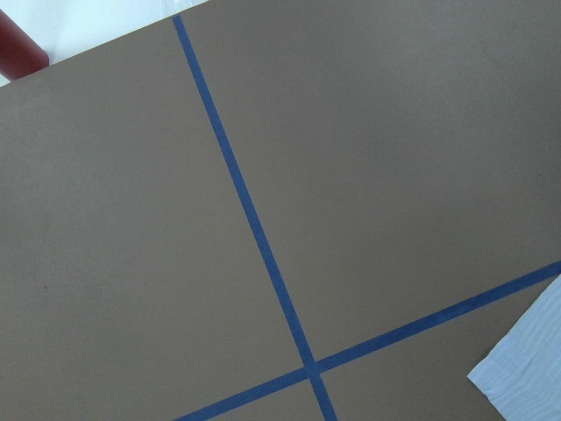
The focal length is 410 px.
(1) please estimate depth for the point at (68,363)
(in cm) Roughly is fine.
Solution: It's 37 centimetres away.
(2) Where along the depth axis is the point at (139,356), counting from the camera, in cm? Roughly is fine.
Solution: I'd say 37 centimetres.
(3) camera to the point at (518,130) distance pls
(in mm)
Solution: Roughly 382 millimetres from the viewpoint.
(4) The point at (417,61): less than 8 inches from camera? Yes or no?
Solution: no
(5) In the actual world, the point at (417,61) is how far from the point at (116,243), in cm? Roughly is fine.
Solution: About 35 centimetres, straight-line.
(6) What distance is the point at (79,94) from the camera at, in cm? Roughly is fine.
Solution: Roughly 45 centimetres.
